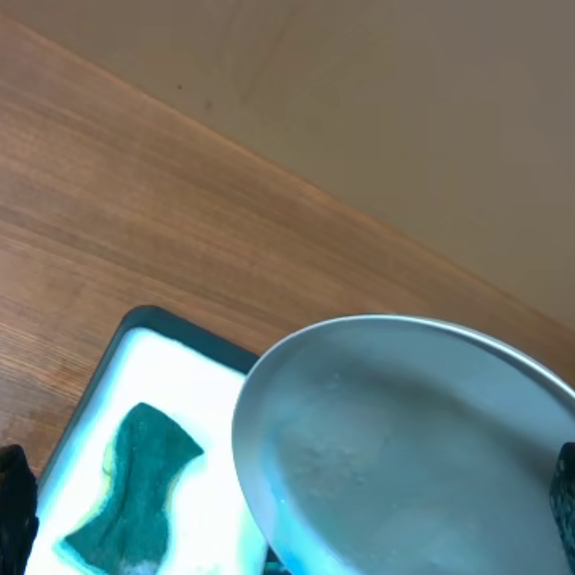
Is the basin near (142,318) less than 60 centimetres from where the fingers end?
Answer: Yes
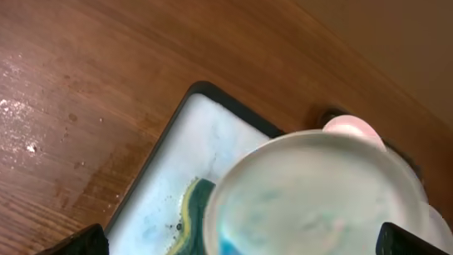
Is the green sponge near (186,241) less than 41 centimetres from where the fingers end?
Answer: Yes
